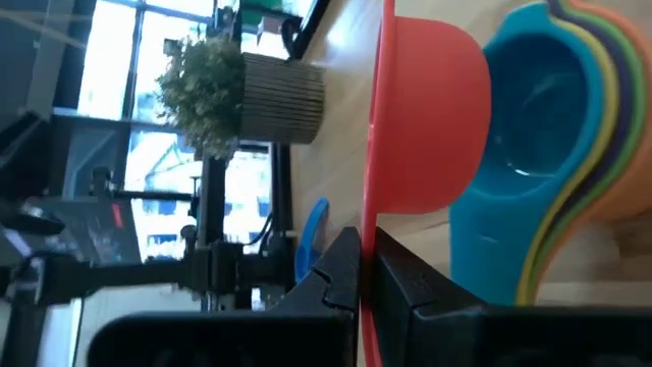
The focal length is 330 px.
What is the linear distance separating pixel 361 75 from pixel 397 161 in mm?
318

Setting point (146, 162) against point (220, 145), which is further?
point (146, 162)

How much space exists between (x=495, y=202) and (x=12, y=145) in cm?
44.7

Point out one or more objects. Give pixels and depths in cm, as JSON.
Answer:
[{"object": "red-orange measuring cup", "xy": [422, 121], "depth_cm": 9.1}]

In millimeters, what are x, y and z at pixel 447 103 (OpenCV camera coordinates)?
(32, -22, 91)

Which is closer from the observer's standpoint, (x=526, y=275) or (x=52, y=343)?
(x=526, y=275)

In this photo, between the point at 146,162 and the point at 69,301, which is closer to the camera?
the point at 69,301

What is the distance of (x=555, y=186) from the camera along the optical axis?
4.35 inches

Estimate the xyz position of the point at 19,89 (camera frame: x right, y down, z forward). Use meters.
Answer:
(-2.824, -0.861, 2.948)

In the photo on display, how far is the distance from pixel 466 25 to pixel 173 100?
1.180 feet

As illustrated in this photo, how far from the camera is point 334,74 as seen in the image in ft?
1.509

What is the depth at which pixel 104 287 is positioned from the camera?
0.532 metres

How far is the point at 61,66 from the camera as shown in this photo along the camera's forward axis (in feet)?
10.643

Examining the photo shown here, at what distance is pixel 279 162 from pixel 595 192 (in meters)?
0.591

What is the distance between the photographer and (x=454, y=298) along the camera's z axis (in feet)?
0.202

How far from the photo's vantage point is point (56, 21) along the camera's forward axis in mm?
3186

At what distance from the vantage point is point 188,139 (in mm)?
467

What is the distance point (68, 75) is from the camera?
325.7 centimetres
